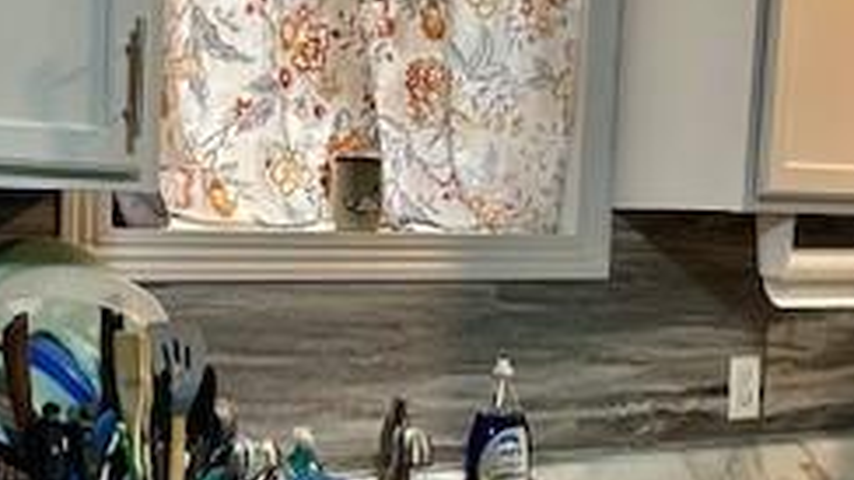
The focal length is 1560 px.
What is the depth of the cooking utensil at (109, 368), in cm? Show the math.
Edge pixels: (112, 309), (109, 411)
True size: about 12.0 cm
Size in pixels = sqrt((112 - 109)^2 + (411 - 309)^2) = 102 px
Distance = focal length * true size / size in pixels = 1560 * 12.0 / 102 = 183.5 cm
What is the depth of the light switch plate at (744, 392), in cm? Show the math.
Edge pixels: (745, 353), (743, 421)
True size: about 12.3 cm
Size in pixels = sqrt((745 - 743)^2 + (421 - 353)^2) = 68 px
Distance = focal length * true size / size in pixels = 1560 * 12.3 / 68 = 282.2 cm
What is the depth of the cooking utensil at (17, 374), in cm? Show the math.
Edge pixels: (13, 315), (24, 435)
True size: about 13.9 cm
Size in pixels = sqrt((24 - 13)^2 + (435 - 315)^2) = 121 px
Distance = focal length * true size / size in pixels = 1560 * 13.9 / 121 = 179.2 cm
